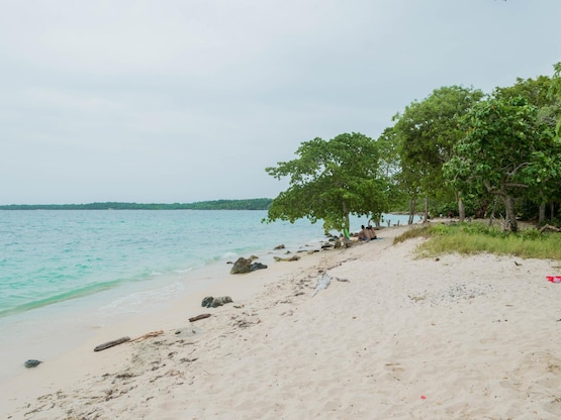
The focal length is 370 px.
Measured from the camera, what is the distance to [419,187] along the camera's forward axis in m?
33.0

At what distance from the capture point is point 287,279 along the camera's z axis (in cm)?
1574

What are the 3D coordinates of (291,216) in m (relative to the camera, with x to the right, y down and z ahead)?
(0.75, 0.45, 25.27)

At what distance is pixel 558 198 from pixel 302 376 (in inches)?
994

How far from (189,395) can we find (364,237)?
22214 mm

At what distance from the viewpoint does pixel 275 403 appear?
494 cm

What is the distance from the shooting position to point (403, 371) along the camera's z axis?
17.9 ft

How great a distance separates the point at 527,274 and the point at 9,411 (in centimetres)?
1257

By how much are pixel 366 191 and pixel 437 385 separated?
19575 mm

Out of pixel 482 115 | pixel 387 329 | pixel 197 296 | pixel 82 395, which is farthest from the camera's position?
pixel 482 115

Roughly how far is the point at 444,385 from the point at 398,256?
11.4 meters

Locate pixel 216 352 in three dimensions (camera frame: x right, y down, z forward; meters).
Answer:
(-1.23, 2.77, 7.17)

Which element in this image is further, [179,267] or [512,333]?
[179,267]

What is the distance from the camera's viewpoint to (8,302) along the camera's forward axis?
49.4 feet

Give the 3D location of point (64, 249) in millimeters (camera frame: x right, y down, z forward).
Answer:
(-20085, 3713, 34147)

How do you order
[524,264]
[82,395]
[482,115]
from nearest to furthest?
[82,395]
[524,264]
[482,115]

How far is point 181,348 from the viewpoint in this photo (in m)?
7.83

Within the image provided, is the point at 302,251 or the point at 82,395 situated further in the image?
the point at 302,251

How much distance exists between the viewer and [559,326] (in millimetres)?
6429

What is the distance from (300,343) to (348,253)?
14770 millimetres

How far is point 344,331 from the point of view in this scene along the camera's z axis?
7.58 meters

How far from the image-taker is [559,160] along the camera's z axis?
57.5 ft

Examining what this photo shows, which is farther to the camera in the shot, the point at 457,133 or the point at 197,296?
the point at 457,133
